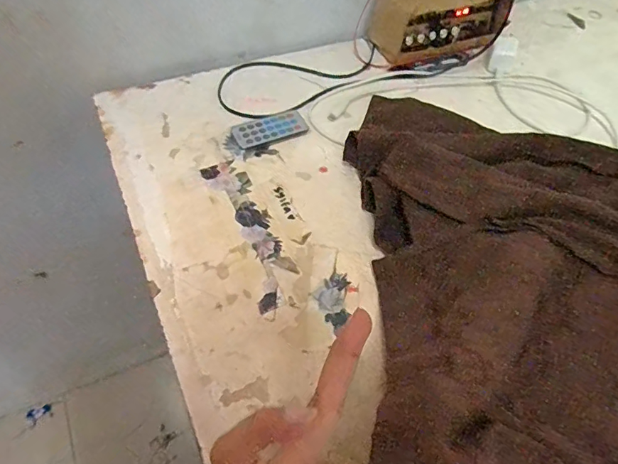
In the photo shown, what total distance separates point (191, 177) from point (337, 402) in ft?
1.08

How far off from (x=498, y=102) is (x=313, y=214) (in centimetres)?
28.5

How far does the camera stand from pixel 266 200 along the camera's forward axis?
0.47 m

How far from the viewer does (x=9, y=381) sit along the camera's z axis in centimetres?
98.8

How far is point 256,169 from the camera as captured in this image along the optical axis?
0.50 metres

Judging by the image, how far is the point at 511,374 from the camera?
0.36m

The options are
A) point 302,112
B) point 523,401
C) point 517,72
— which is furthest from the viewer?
point 517,72

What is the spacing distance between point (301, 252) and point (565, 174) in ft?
0.87

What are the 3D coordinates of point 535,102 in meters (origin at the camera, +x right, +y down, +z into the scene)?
(0.281, -0.160, 0.570)

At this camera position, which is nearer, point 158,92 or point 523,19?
point 158,92

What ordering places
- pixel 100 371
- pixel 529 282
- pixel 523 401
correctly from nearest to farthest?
pixel 523 401
pixel 529 282
pixel 100 371

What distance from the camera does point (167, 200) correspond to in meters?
0.47

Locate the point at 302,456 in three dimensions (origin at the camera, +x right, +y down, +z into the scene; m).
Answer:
(-0.003, 0.104, 0.213)

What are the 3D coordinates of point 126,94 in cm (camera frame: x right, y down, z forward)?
(-21.7, -16.2, 54.5)

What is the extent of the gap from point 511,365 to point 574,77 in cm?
43.4

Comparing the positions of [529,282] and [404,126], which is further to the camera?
[404,126]

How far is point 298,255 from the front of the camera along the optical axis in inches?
17.22

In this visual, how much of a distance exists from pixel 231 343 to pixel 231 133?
0.24 metres

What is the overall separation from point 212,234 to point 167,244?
43mm

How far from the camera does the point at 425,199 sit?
1.384 ft

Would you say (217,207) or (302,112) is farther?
(302,112)

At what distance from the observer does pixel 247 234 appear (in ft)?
1.47

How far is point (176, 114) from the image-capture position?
0.53 meters
